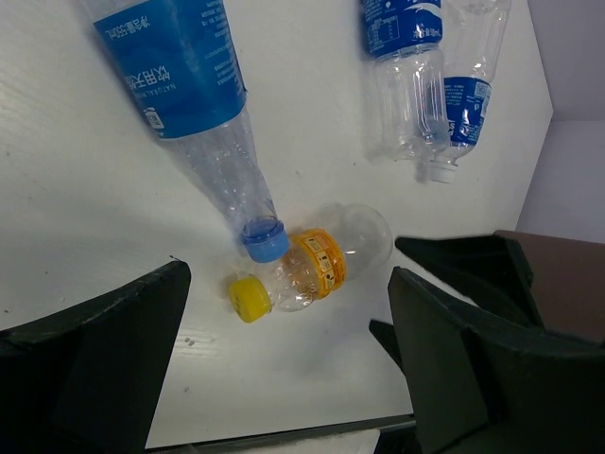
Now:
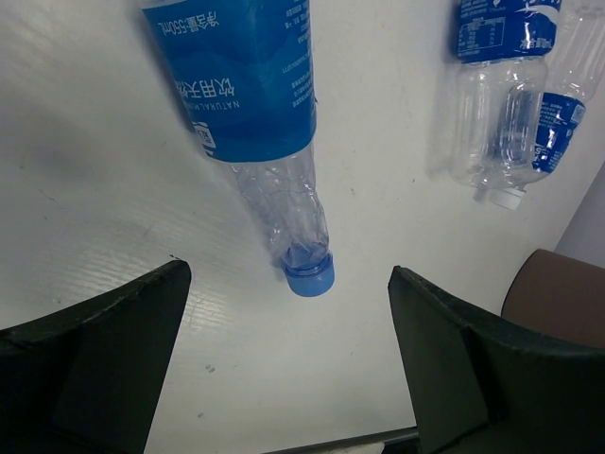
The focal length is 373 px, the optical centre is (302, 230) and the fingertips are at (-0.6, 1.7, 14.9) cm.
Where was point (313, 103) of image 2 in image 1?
[238, 87]
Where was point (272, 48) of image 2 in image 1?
[193, 40]
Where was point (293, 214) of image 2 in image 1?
[239, 184]
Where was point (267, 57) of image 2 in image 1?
[190, 47]
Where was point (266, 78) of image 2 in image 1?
[192, 63]
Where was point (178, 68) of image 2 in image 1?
[125, 65]
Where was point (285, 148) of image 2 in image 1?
[217, 119]
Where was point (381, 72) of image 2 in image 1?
[304, 70]
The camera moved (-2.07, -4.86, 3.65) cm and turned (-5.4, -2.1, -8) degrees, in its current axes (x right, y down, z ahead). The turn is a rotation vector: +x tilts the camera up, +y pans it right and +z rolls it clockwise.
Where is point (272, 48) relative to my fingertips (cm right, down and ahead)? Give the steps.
Same point in image 1: (193, 40)
Lens distortion: small
With the camera's turn undone = (193, 40) rotated by (5.4, 2.1, 8) degrees = (233, -18)
Parallax in y = -18 − 48 = -66 px
Pixels from centre = -18 − 230 = -248 px
Depth = (focal length × move down − pixels from centre × move ahead) ÷ parallax = (373 × (-4.86) − (-248) × 3.65) ÷ (-66) = (-1812.78 − (-905.2)) ÷ (-66) = -907.58 ÷ (-66) = 13.8 cm
Right of the camera = (x − centre x) × depth ÷ focal length = (272 − 302) × 13.8 ÷ 373 = -1.1 cm
Down from the camera = (y − centre y) × depth ÷ focal length = (48 − 230) × 13.8 ÷ 373 = -6.7 cm
Offset = (right, down, depth) − fingertips = (-1.1, -6.7, 13.8) − (-0.6, 1.7, 14.9) = (-0.5, -8.4, -1.1) cm
Would closing now pinch that exact spot? no
